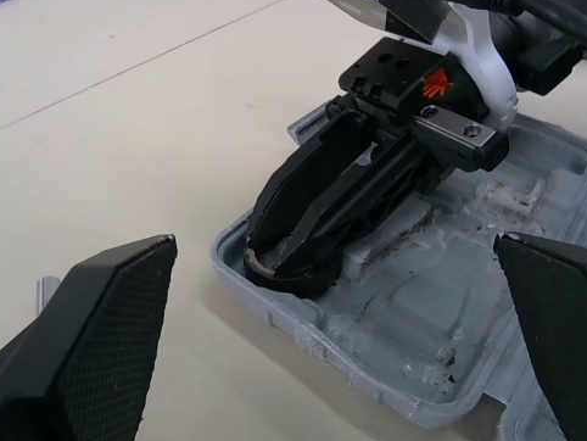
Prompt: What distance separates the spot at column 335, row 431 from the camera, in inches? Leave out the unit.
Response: 6.9

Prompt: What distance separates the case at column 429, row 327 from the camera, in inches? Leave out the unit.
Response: 7.5

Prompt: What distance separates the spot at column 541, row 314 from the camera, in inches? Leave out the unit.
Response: 3.4

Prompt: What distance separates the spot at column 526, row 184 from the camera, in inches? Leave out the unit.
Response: 9.5

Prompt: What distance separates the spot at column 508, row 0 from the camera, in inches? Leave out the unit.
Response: 5.2

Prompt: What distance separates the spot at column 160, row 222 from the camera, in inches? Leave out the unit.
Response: 9.7

